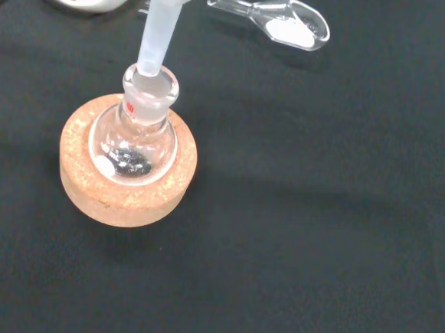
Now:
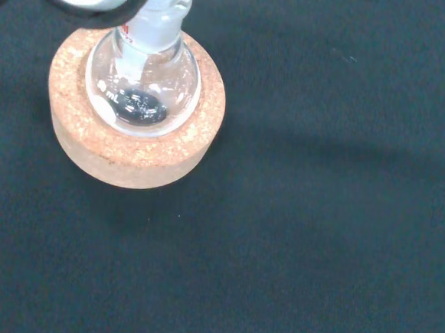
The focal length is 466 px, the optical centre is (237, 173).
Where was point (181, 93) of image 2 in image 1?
[162, 152]
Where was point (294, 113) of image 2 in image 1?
[255, 165]
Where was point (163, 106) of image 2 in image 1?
[148, 162]
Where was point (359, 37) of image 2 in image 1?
[308, 102]
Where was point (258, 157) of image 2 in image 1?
[225, 200]
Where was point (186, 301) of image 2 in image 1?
[166, 316]
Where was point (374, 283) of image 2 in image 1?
[322, 301]
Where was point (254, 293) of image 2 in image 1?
[222, 310]
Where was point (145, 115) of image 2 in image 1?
[133, 169]
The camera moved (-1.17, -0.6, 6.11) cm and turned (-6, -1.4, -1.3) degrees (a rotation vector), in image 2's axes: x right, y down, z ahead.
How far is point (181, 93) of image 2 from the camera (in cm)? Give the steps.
Match in image 1: (162, 152)
Lens distortion: small
Without the rotation = (162, 152) rotated by (6, 1.4, 1.3) degrees = (174, 101)
Parallax in y = 101 − 93 = 8 px, too small to triangulate
Depth by eye ≈ 20.8 cm
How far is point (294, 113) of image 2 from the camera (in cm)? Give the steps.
Match in image 1: (255, 165)
Lens distortion: small
Without the rotation = (255, 165) rotated by (6, 1.4, 1.3) degrees = (267, 116)
Parallax in x = 267 − 294 = -27 px
Pixels from centre = 267 − 237 = 30 px
Depth = (focal length × move right − pixels from centre × move ahead) / parallax = (466 × (-1.17) − 30 × 6.11) / (-27) = (-545.22 − 183.3) / (-27) = -728.52 / (-27) = 27.0 cm
